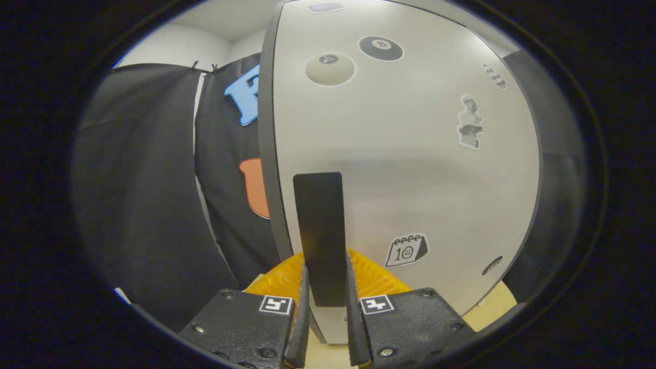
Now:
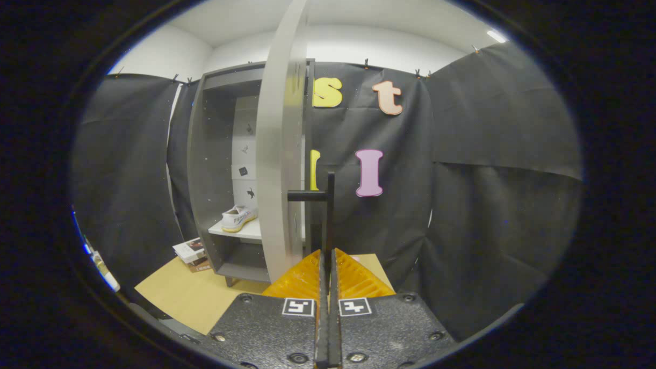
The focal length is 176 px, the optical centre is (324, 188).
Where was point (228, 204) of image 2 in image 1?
hidden
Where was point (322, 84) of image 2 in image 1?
hidden
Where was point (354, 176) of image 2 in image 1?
hidden
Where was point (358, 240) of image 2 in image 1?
hidden
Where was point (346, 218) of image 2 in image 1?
hidden
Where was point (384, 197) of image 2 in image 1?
hidden
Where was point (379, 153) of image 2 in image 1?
hidden
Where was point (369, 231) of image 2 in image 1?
hidden
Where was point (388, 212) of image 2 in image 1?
hidden
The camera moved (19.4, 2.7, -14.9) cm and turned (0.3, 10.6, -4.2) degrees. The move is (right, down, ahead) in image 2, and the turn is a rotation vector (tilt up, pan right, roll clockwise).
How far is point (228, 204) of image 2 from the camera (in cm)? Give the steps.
Same point in image 1: hidden, so can't triangulate
Depth ≈ 69.0 cm
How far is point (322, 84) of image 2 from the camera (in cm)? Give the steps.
Same point in image 1: hidden, so can't triangulate
Depth ≈ 85.0 cm
